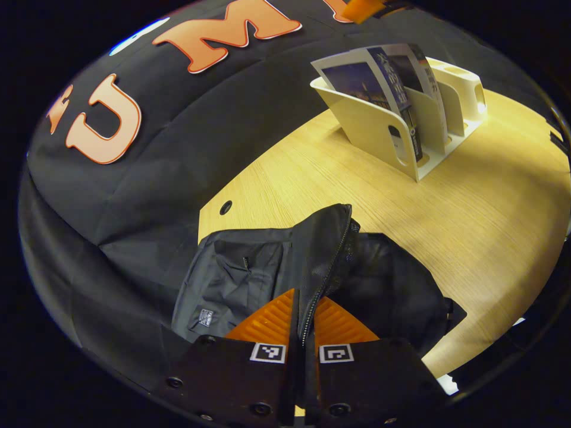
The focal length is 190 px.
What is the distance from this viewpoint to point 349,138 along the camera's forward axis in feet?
1.329

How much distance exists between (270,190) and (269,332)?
0.455 meters

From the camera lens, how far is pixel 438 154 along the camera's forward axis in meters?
0.258

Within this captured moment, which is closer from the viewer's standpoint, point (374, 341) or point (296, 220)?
point (374, 341)

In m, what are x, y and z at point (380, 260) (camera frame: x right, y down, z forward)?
(0.116, 0.065, 0.207)

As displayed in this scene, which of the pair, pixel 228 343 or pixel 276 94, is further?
pixel 276 94

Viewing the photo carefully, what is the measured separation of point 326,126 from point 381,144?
0.309 meters

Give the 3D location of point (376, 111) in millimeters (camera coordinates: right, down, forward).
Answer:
(129, -171, 215)

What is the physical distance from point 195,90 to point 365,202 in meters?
0.566

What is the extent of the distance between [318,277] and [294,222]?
0.266 m

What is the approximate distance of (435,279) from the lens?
0.178 meters

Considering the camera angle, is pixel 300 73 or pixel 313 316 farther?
pixel 300 73

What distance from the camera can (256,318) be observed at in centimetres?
9.2

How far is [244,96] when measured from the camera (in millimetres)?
467

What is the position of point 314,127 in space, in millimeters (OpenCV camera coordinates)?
(92, -333, 578)

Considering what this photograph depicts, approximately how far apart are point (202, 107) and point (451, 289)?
726 mm

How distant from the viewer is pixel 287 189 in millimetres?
469

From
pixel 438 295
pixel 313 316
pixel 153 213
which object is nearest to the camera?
pixel 313 316

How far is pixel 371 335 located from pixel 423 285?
0.146 metres

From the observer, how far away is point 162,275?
2.281ft

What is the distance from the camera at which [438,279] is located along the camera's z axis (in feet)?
0.574

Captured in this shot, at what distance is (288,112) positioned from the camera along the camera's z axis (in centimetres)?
57.1

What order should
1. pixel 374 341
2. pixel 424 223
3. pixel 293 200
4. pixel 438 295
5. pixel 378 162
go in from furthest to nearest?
pixel 293 200 > pixel 378 162 > pixel 424 223 > pixel 438 295 > pixel 374 341
